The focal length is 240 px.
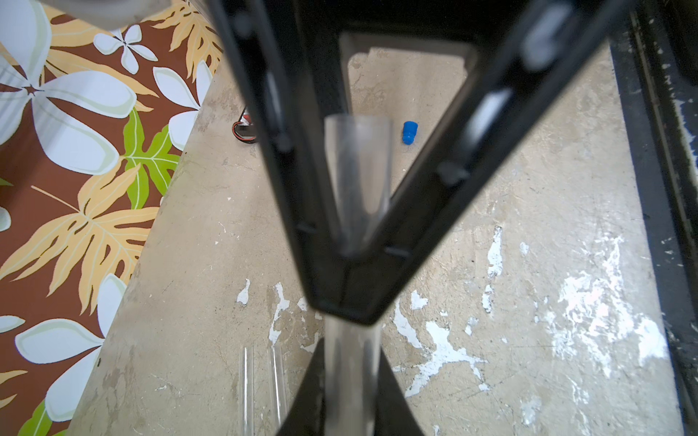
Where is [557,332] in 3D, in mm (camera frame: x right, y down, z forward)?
(150, 79, 175)

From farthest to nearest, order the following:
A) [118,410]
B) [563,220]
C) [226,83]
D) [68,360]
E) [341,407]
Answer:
[226,83], [68,360], [118,410], [563,220], [341,407]

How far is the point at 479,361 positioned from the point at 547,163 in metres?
0.168

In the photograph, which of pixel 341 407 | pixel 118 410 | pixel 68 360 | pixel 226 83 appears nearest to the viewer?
pixel 341 407

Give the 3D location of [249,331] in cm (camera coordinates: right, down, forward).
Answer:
(-12.1, 13.3, 30.0)

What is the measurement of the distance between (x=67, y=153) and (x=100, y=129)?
0.218ft

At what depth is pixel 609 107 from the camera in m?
0.207

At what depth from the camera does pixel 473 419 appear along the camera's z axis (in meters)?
0.180

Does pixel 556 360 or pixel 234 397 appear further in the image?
pixel 234 397

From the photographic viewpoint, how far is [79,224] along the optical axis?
430mm

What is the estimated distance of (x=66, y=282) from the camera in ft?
1.367

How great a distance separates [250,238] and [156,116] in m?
0.401

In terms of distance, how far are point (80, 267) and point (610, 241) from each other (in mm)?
713

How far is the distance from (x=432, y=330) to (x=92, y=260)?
0.586 m

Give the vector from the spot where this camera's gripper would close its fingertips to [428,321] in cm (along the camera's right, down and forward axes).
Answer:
(7.0, 3.7, 12.0)

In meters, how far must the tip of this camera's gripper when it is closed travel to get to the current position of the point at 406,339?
0.144

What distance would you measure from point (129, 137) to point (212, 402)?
1.621 ft

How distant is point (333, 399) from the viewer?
0.220 feet

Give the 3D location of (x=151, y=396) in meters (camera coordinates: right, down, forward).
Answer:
(-0.275, 0.237, 0.340)

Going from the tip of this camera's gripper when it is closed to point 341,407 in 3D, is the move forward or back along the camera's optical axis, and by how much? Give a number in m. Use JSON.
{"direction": "back", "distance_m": 0.030}

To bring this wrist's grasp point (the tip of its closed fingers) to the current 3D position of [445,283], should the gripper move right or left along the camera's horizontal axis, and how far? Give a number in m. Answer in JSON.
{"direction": "right", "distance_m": 0.087}

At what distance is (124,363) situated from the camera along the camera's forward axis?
1.293 feet

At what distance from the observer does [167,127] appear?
549mm

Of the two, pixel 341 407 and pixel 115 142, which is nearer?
pixel 341 407

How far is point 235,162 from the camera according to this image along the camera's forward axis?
44.0 centimetres

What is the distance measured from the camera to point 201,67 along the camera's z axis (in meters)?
0.616

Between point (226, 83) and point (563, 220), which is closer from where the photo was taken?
point (563, 220)
